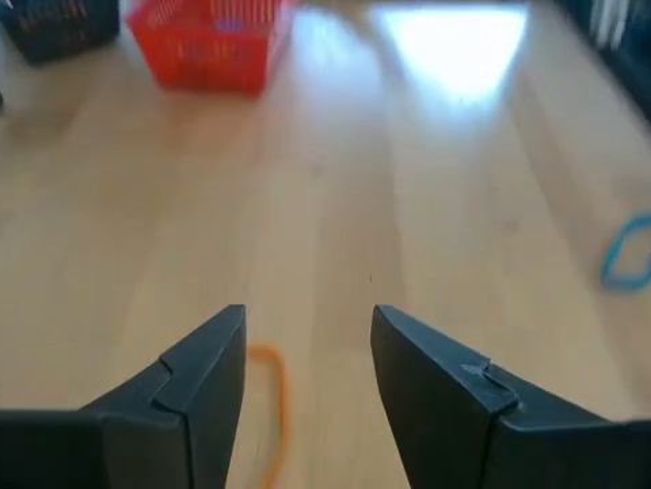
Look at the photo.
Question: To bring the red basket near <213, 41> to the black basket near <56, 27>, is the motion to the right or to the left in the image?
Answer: left

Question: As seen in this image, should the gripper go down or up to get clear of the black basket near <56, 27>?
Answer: down

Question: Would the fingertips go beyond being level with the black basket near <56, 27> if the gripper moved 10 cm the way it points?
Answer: No

